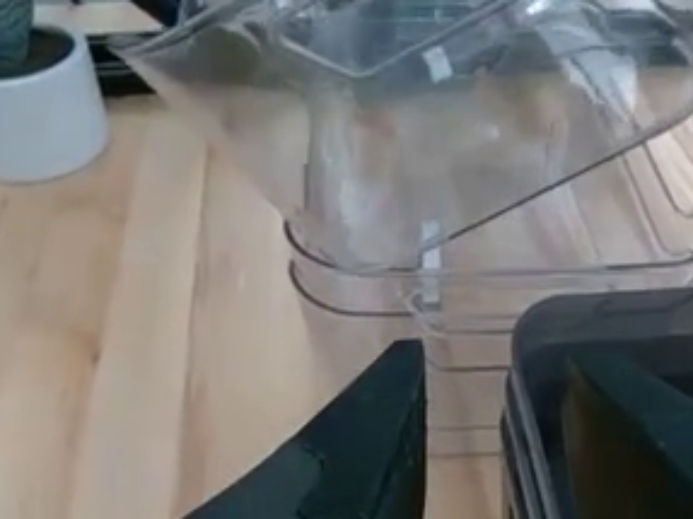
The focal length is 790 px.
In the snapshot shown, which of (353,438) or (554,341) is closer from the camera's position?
(353,438)

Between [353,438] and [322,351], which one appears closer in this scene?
[353,438]

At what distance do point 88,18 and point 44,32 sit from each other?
0.468 feet

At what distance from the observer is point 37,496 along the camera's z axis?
36.5 cm

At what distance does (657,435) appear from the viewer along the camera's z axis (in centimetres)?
7.4

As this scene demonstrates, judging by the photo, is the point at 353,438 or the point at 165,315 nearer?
the point at 353,438

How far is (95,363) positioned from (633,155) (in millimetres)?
380

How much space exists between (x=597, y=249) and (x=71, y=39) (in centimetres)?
38.4

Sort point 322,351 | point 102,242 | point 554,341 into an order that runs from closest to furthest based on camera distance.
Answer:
point 554,341
point 322,351
point 102,242

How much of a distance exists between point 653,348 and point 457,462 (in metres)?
0.113

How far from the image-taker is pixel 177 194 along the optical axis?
53.7 cm

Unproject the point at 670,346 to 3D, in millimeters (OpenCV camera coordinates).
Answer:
(124, 33, 289)

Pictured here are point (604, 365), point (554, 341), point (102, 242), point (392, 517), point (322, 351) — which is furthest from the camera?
point (102, 242)

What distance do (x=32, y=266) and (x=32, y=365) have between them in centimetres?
8.3

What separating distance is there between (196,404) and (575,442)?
0.324 metres

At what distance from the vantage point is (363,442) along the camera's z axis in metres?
0.074

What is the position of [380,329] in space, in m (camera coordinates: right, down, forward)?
(0.020, 0.038, 0.430)

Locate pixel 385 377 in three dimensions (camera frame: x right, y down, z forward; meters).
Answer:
(0.005, 0.014, 0.090)

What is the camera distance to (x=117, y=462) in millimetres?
377

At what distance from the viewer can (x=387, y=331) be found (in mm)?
428

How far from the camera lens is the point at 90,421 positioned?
0.396 metres

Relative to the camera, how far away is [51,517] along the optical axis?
0.356 meters

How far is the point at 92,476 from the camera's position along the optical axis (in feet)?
1.216
